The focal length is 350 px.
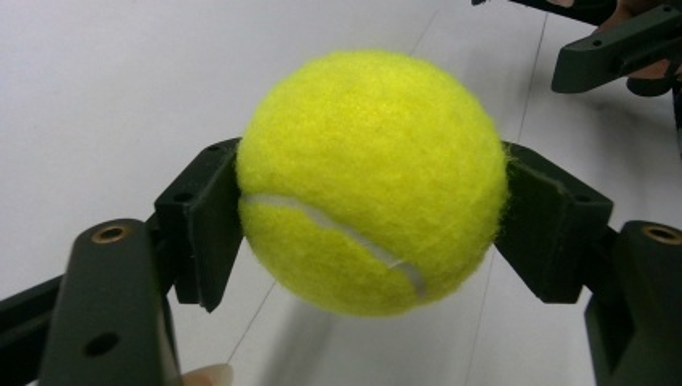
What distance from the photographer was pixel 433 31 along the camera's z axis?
30.0cm

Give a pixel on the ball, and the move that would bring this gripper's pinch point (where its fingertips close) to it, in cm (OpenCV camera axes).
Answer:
(370, 179), offset (0.0, 0.2, -5.3)

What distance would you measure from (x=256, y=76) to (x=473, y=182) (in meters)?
0.209

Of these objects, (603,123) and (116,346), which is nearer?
(116,346)

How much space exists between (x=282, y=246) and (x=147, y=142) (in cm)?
16.9

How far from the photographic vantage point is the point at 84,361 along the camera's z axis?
36mm

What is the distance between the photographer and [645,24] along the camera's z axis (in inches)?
5.25

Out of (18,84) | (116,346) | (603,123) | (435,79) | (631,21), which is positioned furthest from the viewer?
(603,123)

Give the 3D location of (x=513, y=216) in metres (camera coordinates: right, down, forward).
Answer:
(0.037, 0.005, 0.075)

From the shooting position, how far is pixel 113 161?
7.28 inches

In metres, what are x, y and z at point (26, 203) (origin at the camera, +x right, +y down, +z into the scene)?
(-0.150, 0.005, 0.165)

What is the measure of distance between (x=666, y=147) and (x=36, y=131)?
40.6cm

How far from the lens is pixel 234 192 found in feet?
0.245

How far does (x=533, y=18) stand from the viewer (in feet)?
1.106

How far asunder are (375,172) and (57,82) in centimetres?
24.6

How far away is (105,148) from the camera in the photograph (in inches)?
7.42

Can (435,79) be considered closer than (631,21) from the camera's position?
Yes

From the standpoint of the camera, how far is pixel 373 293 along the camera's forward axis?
2.37 inches
